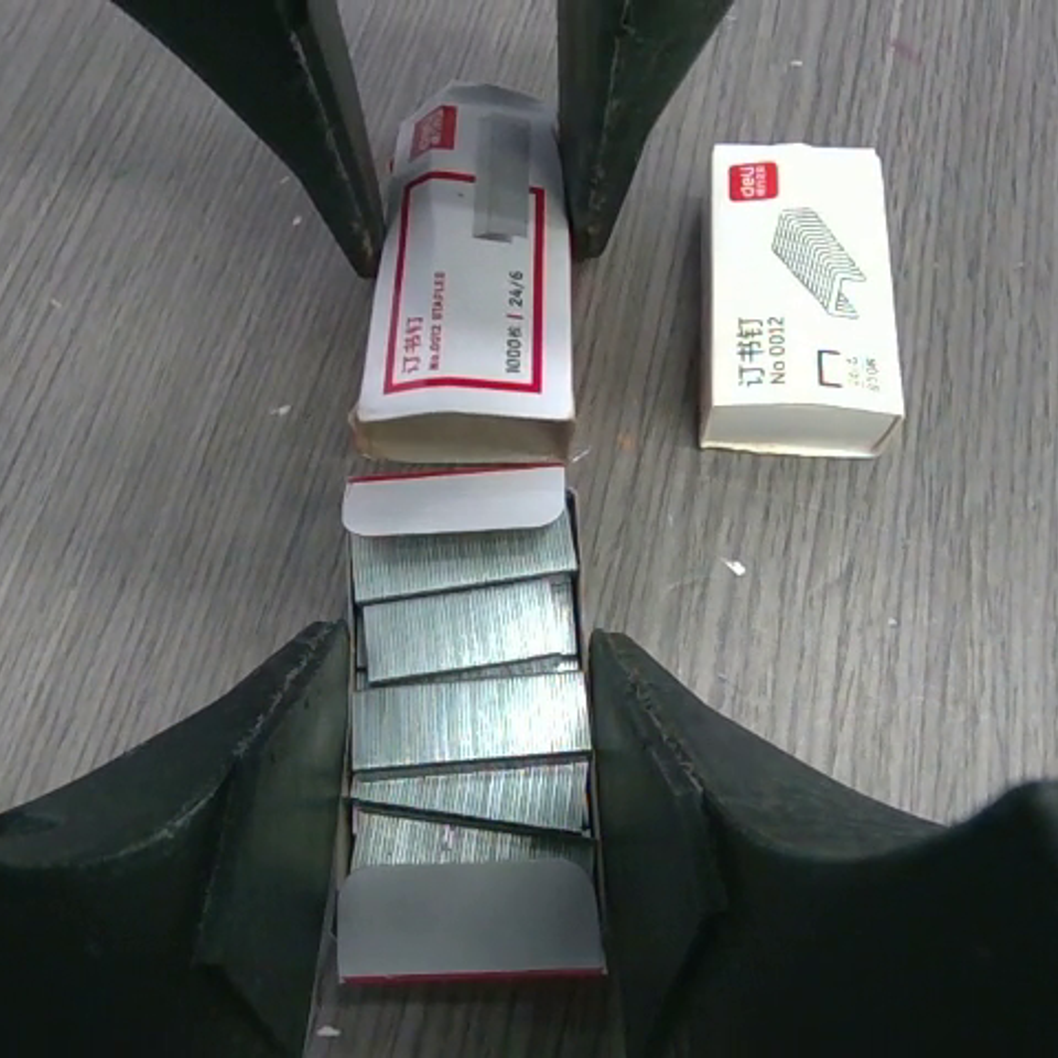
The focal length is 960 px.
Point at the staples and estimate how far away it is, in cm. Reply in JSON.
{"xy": [466, 629], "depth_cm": 14.4}
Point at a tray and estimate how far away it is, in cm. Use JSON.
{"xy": [472, 944], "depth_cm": 12.9}
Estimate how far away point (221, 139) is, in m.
0.205
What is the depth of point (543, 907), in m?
0.130
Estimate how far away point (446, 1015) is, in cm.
13.5
